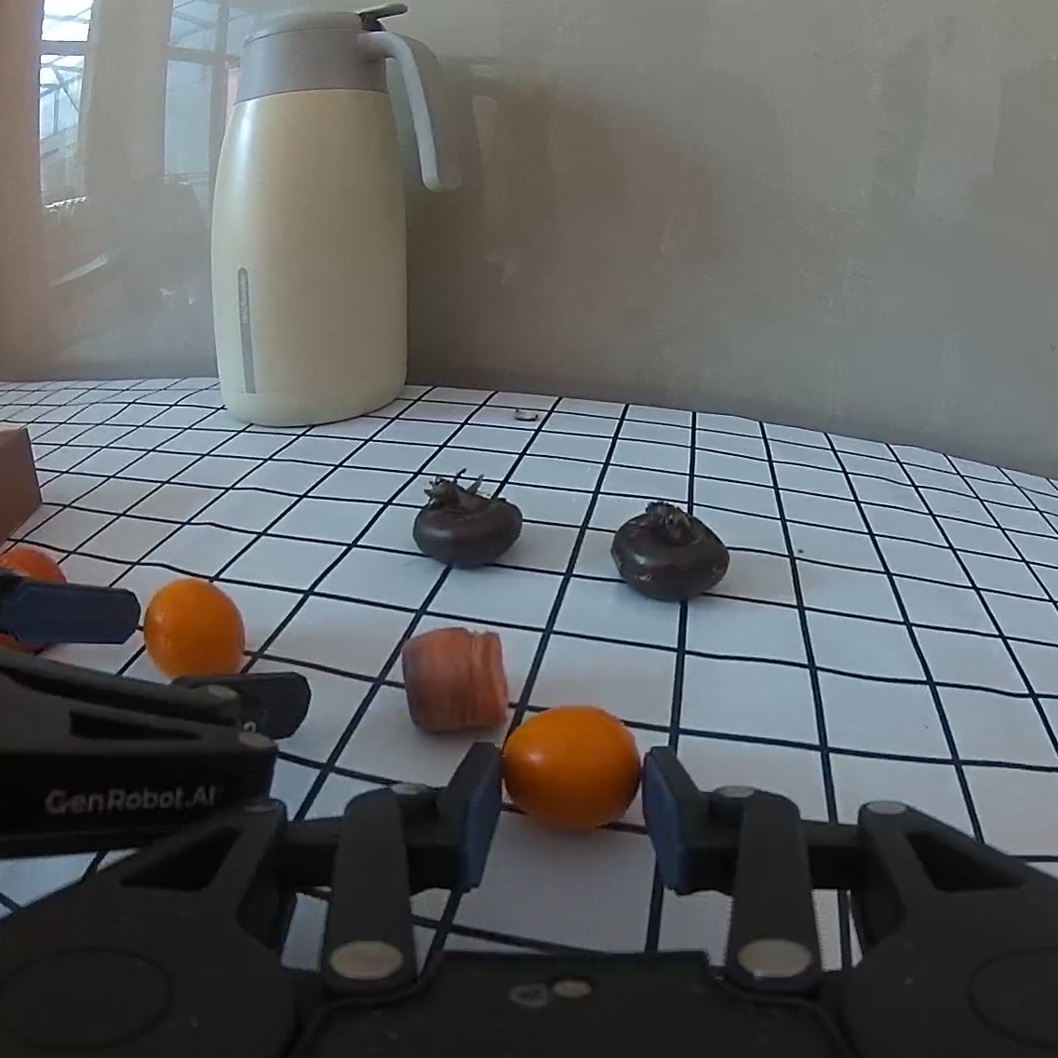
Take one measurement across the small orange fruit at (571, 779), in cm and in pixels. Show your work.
Actual span ≈ 2.6 cm
Edges: (571, 706), (571, 830)
Span in the image = 830 − 706 = 124 px
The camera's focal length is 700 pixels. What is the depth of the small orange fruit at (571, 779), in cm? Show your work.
Distance from the camera = focal length × actual span ÷ span in the image = 700 × 2.6 ÷ 124 = 14.7 cm
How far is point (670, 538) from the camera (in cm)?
25.8
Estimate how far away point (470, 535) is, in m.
0.269
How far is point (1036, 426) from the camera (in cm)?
44.2
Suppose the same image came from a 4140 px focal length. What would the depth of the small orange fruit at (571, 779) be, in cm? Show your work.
Distance from the camera = focal length × actual span ÷ span in the image = 4140 × 2.6 ÷ 124 = 86.8 cm
